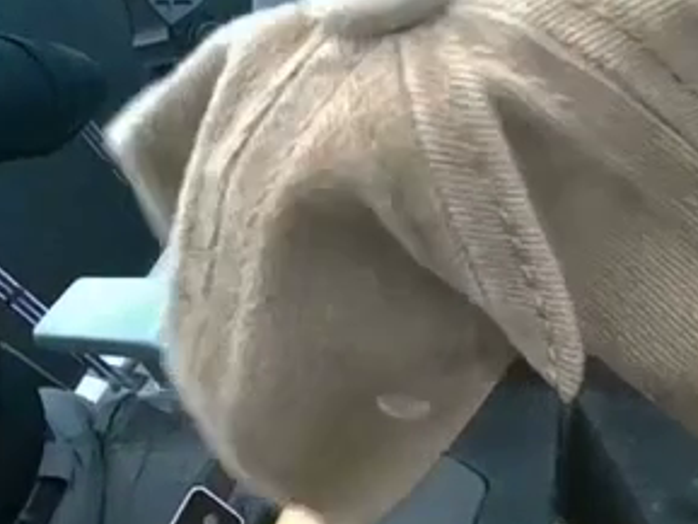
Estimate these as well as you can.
**Would you say the cap at (684,225) lies more than 0.2 m from where the camera is? True or false?**
False.

**What's the z-distance of the surface at (129,486) from the camera?**
~0.878 m.

**How far away does the surface at (368,184) sit from the point where this was shot?**
~0.099 m.

**Estimate depth: the surface at (208,389).**
~0.119 m.

**In this picture, how far from the camera is the surface at (397,469)?**
~0.118 m.

